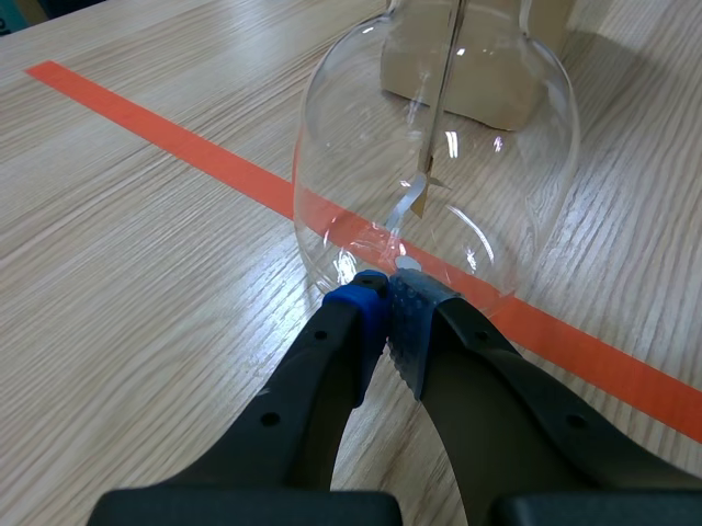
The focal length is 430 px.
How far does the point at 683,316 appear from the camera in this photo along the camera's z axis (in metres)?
0.175

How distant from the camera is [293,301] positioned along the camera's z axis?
0.570ft

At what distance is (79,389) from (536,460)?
0.147 metres

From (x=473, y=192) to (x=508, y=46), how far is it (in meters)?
0.085

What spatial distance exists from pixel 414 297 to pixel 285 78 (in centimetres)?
21.5

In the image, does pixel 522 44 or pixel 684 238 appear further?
pixel 522 44

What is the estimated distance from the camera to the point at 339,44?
1.008 feet

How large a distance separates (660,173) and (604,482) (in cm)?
22.7

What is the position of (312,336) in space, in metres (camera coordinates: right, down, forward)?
(-0.011, 0.016, 0.108)

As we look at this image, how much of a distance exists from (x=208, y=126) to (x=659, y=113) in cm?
27.9

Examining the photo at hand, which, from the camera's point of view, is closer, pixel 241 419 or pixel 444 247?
pixel 241 419

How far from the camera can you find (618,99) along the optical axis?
0.920ft

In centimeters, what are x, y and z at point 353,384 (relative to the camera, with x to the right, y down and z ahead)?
(0.0, 3.2, 12.5)

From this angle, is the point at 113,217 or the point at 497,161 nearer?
the point at 113,217

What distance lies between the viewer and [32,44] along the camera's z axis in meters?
0.309

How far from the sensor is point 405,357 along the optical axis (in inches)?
5.53

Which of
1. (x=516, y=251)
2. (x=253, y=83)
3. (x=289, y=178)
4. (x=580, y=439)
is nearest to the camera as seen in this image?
(x=580, y=439)

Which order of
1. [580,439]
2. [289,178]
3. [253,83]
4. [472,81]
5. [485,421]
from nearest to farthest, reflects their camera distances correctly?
1. [580,439]
2. [485,421]
3. [289,178]
4. [472,81]
5. [253,83]

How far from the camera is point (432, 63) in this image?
0.810 ft

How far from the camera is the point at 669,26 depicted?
352mm

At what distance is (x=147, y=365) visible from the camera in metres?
0.155

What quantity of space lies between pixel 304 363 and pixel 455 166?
165 mm

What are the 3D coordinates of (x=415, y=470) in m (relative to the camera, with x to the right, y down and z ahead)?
(0.019, 0.063, 0.135)
